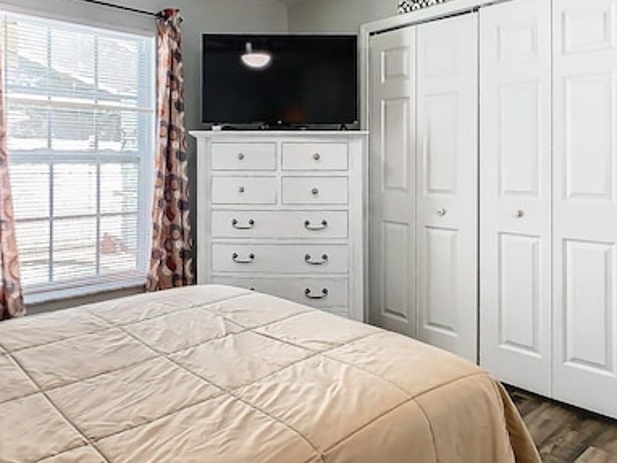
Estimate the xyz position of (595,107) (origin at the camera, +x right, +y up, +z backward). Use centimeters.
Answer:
(143, 63, -259)

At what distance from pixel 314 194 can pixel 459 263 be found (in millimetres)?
991

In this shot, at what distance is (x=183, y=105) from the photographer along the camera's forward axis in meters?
3.37

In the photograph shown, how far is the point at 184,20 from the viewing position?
3431 mm

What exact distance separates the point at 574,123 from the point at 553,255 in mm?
705

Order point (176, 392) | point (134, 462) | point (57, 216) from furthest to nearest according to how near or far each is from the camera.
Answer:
point (57, 216), point (176, 392), point (134, 462)

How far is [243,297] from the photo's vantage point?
223cm

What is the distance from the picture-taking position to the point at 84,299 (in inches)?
123

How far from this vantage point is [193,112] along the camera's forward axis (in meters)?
3.59

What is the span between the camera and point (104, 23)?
3.00 meters

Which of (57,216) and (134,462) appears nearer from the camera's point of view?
(134,462)

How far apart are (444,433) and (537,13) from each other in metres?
2.34

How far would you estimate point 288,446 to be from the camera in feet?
3.74

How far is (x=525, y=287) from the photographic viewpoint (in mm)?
2973

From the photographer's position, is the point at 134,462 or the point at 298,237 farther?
the point at 298,237

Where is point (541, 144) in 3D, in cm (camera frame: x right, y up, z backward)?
(125, 48, -280)

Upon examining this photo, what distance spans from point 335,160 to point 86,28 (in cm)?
178

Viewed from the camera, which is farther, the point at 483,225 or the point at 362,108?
the point at 362,108

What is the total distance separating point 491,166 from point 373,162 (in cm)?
87

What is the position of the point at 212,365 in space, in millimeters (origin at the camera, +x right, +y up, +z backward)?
(-289, -389, -1530)

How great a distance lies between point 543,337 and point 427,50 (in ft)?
5.99

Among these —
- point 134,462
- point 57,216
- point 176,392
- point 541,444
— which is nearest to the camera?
point 134,462

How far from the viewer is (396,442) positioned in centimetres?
128
